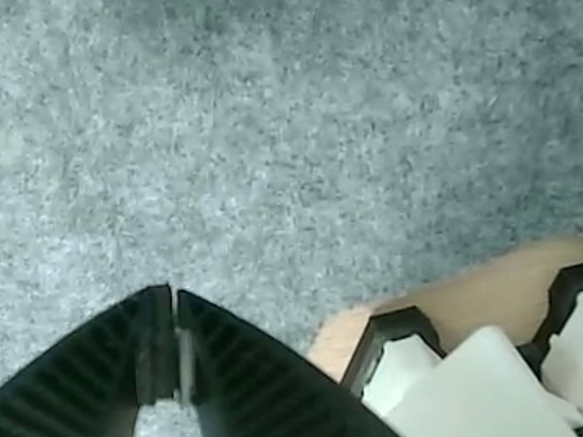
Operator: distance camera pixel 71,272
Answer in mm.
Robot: Pixel 71,272 is at a depth of 186 mm.
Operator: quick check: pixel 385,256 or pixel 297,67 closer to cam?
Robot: Looking at pixel 385,256 and pixel 297,67, the camera sits closer to pixel 297,67.
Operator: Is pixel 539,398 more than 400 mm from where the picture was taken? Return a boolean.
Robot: false
